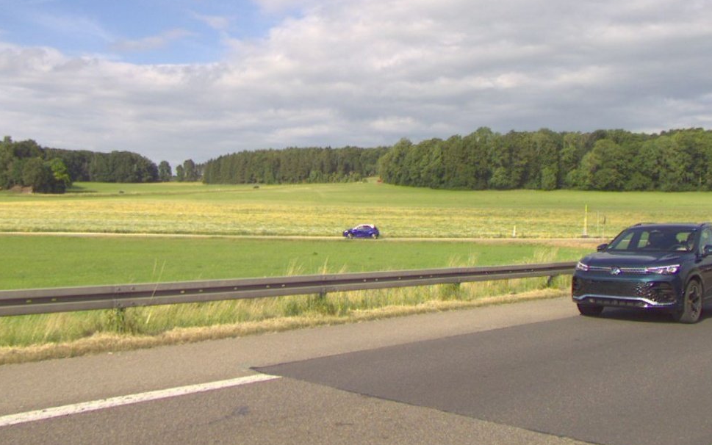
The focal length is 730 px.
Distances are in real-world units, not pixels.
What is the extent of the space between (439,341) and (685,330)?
13.1ft

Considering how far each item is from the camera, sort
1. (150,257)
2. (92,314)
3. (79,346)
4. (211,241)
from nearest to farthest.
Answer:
(79,346) < (92,314) < (150,257) < (211,241)

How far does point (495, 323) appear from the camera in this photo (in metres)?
12.0

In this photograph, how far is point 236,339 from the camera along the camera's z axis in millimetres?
9815

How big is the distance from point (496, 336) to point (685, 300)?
3.95 metres

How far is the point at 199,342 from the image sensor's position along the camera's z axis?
9432 millimetres

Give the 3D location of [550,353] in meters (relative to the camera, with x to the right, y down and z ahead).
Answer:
(2.29, 1.52, 9.21)

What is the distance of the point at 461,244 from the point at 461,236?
5645mm

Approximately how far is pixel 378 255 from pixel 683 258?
1761 inches

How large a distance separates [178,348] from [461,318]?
542 centimetres

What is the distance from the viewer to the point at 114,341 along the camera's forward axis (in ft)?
29.1

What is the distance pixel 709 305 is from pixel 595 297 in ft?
12.3

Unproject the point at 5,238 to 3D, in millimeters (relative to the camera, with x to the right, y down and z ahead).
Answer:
(-37973, 1648, 74660)

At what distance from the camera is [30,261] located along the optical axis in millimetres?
46962

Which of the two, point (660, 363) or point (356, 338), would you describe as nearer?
point (660, 363)

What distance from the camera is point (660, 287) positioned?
12567 mm

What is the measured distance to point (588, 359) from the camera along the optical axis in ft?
28.7

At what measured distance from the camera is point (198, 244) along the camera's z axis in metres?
69.8

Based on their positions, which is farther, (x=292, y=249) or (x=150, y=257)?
(x=292, y=249)

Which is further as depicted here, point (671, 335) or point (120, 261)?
point (120, 261)

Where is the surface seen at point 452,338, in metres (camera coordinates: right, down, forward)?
(1.28, 1.53, 10.35)

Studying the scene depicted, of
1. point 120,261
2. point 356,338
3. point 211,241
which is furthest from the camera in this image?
point 211,241

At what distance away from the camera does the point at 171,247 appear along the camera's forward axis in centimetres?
6316
